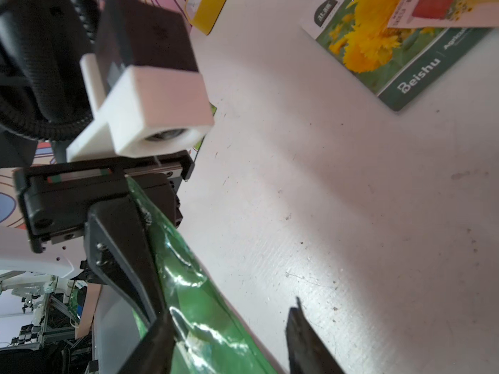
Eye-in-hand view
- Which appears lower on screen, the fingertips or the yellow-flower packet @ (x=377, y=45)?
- the fingertips
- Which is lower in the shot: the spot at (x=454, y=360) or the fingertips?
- the spot at (x=454, y=360)
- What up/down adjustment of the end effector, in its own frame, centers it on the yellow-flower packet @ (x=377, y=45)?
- up by 10.0 cm
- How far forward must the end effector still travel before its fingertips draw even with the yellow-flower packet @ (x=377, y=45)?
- 18.7 cm
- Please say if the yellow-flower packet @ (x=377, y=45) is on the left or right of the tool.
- right
